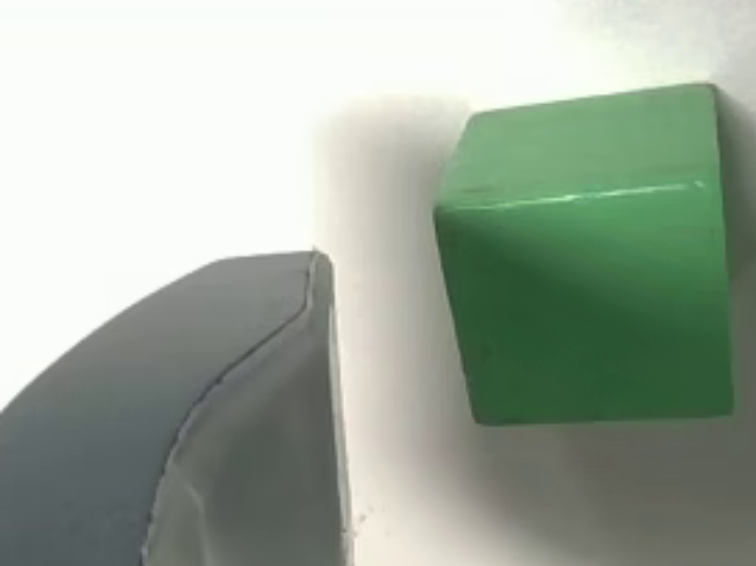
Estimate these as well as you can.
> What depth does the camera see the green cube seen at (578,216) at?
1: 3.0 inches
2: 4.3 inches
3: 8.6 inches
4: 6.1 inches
4
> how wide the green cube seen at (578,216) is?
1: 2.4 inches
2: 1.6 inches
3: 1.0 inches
2
